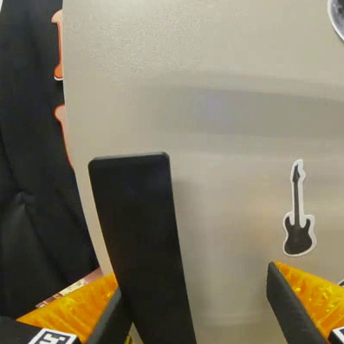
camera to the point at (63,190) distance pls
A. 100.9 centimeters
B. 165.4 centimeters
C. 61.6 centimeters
A

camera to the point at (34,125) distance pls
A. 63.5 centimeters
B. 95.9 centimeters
B

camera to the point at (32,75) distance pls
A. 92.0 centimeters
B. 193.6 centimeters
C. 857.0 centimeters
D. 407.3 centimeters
A

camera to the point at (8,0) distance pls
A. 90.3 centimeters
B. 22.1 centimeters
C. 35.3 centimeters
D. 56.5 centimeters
A

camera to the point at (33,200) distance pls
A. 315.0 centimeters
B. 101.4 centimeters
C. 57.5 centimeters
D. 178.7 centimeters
B

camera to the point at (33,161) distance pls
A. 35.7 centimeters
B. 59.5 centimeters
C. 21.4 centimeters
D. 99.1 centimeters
D

